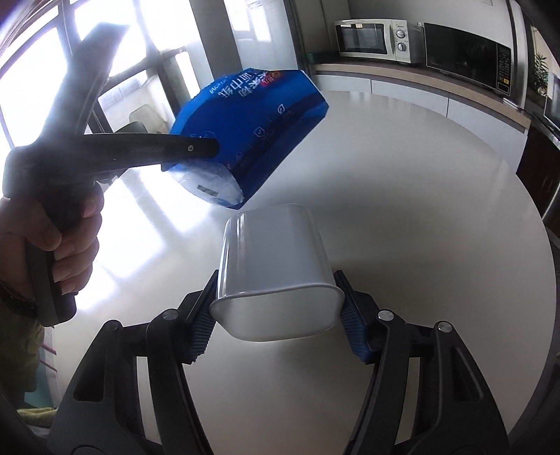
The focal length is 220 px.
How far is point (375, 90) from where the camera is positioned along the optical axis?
823mm

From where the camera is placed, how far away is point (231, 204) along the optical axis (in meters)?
0.181

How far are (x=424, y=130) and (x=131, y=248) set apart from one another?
1.491 feet

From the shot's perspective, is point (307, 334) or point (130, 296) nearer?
point (307, 334)

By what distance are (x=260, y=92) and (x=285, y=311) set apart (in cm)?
16.5

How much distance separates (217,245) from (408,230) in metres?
0.167

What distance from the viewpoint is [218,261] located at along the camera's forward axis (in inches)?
6.93

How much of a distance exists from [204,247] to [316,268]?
13.7cm

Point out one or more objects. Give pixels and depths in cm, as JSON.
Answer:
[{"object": "small white plastic bin", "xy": [277, 270], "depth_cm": 8.3}]

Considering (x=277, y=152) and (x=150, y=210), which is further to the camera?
(x=150, y=210)

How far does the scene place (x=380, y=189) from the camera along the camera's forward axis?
7.75 inches

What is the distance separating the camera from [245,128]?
0.544 ft

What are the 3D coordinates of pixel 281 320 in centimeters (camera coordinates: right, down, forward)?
(0.1, 4.2, 8.5)

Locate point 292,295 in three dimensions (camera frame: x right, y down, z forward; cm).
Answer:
(0.5, 2.8, 7.8)

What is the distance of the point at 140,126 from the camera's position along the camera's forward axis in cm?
107.6

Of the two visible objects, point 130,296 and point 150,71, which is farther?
point 150,71

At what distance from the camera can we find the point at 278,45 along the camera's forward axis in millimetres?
923

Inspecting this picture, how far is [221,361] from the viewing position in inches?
4.57
